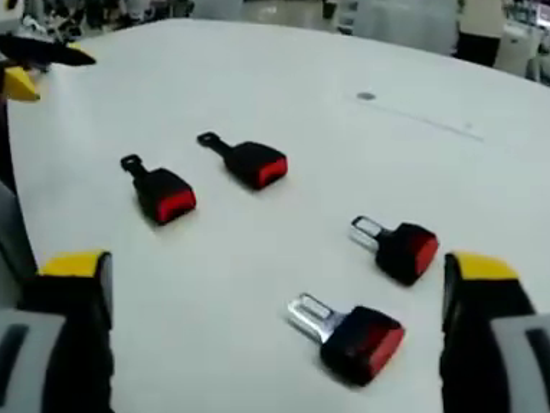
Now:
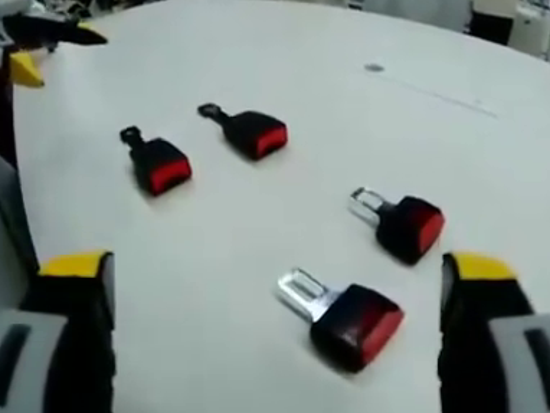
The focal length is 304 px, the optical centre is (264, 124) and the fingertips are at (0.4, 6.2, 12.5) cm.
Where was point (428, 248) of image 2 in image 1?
[424, 270]
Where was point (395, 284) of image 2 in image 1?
[395, 305]
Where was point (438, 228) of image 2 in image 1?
[433, 251]
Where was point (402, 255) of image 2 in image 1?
[400, 277]
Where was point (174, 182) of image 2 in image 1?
[180, 211]
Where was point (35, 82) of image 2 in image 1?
[31, 97]
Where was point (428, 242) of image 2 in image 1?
[424, 265]
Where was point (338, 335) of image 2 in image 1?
[345, 353]
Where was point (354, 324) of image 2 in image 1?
[360, 342]
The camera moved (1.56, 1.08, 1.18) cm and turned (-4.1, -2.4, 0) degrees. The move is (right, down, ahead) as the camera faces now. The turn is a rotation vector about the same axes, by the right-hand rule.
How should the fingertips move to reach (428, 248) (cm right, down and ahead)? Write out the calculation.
In image 1: (424, 270)
Lens distortion: too large to triangulate
Depth by eye: about 20.6 cm
Right of the camera: about 13.3 cm
Down from the camera: about 10.1 cm
From the fingertips = (right, down, depth) - fingertips = (13.3, 10.1, 20.6) - (0.4, 6.2, 12.5) = (12.9, 3.9, 8.1) cm
Between the fingers? no
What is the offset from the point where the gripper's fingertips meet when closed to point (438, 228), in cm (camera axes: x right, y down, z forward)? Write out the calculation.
In image 1: (433, 251)
Lens distortion: too large to triangulate
Depth by eye: about 21.1 cm
Right of the camera: about 14.4 cm
Down from the camera: about 8.6 cm
From the fingertips = (right, down, depth) - fingertips = (14.4, 8.6, 21.1) - (0.4, 6.2, 12.5) = (14.0, 2.4, 8.6) cm
Between the fingers? no
